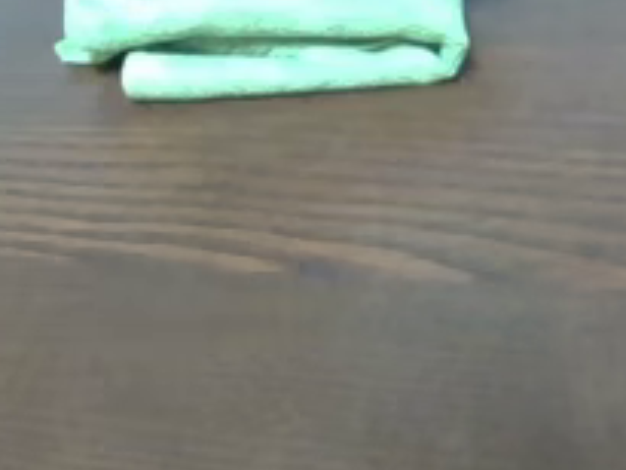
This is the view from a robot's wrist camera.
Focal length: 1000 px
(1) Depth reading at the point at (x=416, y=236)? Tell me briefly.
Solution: 13.3in from the camera.
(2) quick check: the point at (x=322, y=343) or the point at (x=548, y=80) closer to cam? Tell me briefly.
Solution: Looks like the point at (x=322, y=343).
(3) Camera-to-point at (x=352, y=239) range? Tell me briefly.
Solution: Roughly 13.4in from the viewpoint.
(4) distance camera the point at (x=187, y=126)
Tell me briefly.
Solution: It's about 15.8in away.
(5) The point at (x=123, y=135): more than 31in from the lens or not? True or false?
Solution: false
